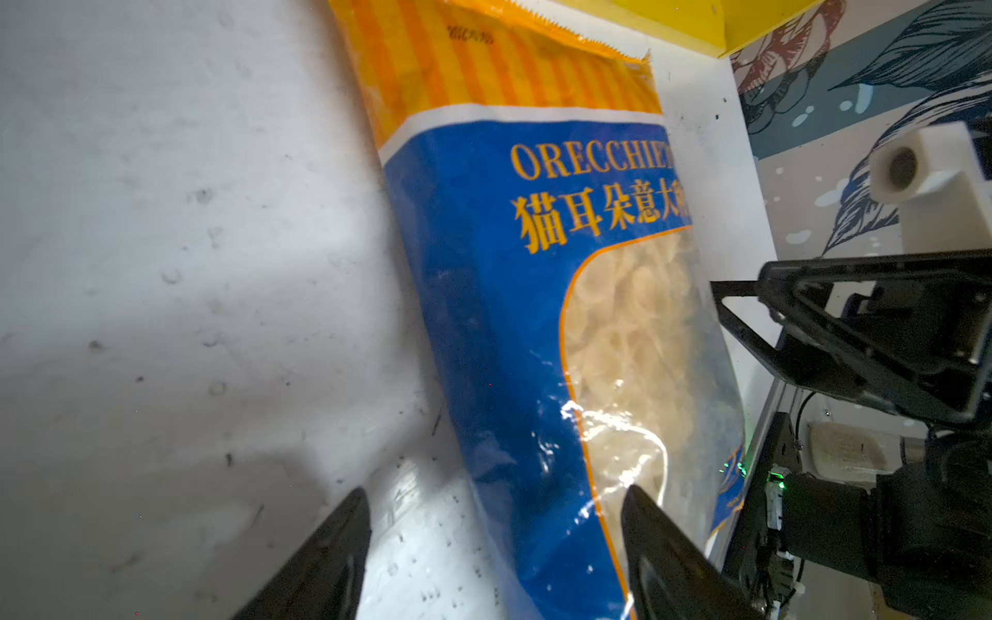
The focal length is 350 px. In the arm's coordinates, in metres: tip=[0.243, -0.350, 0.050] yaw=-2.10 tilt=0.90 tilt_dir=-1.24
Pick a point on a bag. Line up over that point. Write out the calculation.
Bag: pixel (539, 197)
Where the gripper would land: (421, 472)
Error right in the image: about 0.016 m
Error up in the image: about 0.086 m
Image right, in the arm's axes = (cos(yaw), sin(yaw)) = (cos(-2.10), sin(-2.10)) = (-0.505, -0.863)
Image up, in the arm's axes = (-sin(yaw), cos(yaw)) = (0.863, -0.505)
Move = error right * image right + error up * image up = 0.016 * (-0.505, -0.863) + 0.086 * (0.863, -0.505) = (0.066, -0.057) m
Target = tip + move = (0.243, -0.350) + (0.066, -0.057) = (0.309, -0.407) m
Length of the move = sqrt(0.066^2 + (-0.057)^2) = 0.087 m
Lined up before the move (within 0.02 m)? 0.087 >= 0.02, so no
